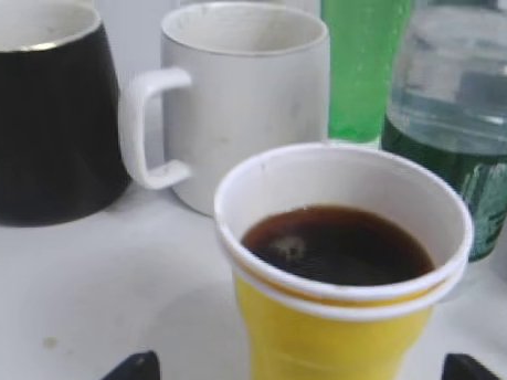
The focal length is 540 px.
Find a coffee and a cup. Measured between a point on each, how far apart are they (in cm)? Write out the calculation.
Coffee: pixel (338, 245), depth ~ 17.6 cm
Cup: pixel (243, 83), depth ~ 24.3 cm
Difference in the image plane ~ 8.1 cm
Depth difference = 24.3 - 17.6 = 6.7 cm
Straight-line distance = sqrt(difference in the image plane**2 + depth difference**2) = sqrt(8.1**2 + 6.7**2) = 10.5 cm
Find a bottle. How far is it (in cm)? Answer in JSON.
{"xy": [478, 63], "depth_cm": 18.5}
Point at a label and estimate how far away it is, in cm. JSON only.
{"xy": [486, 179], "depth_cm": 20.3}
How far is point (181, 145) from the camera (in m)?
0.268
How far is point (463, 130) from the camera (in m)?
0.194
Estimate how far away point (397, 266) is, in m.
0.168
